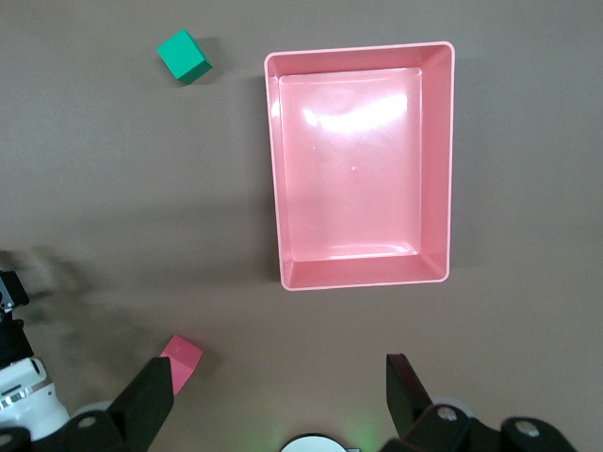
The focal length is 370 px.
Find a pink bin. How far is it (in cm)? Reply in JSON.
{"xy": [361, 117], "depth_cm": 56.3}
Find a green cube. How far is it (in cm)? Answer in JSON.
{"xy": [185, 58], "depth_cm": 50.1}
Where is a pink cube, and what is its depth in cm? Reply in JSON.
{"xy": [183, 353], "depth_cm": 62.4}
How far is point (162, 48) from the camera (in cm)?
49.6
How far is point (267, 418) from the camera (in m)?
0.693
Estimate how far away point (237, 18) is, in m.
0.532
